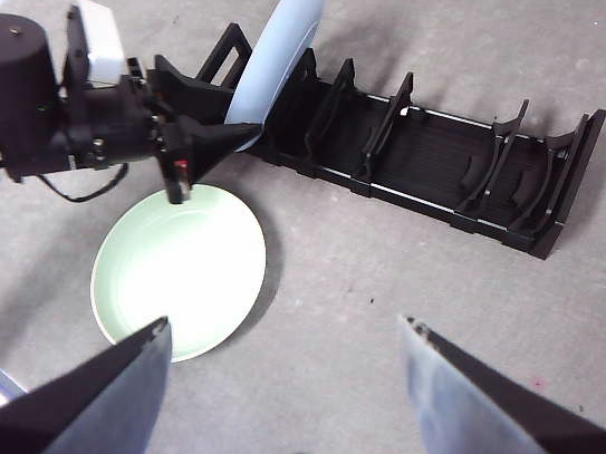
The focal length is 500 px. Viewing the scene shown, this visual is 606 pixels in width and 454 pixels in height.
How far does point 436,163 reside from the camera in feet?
1.748

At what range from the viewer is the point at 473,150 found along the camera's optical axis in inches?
20.83

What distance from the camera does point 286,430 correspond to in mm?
469

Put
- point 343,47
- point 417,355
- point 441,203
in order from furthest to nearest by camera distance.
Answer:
point 343,47 > point 441,203 > point 417,355

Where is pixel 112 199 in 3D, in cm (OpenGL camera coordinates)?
(-23.6, 3.4, -61.9)

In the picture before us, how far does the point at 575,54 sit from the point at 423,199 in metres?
0.239

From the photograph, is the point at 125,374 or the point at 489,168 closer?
the point at 125,374

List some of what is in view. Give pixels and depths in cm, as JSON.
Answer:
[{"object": "pale green plate", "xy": [181, 268], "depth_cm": 55.7}, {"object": "black plate rack", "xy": [453, 156], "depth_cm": 53.2}, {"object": "pale blue plate", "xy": [280, 46], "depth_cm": 42.8}]

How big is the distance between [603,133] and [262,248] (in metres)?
0.363

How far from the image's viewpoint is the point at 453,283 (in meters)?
0.488

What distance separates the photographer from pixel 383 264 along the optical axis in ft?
1.676

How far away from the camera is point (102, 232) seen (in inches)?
23.77

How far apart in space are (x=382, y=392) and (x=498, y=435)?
0.397 m

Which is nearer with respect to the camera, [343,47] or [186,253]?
[186,253]

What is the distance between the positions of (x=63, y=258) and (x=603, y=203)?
0.587 metres

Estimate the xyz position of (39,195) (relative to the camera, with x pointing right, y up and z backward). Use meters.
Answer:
(-0.338, 0.040, -0.645)

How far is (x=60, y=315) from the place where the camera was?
1.869 feet

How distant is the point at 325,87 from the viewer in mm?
586
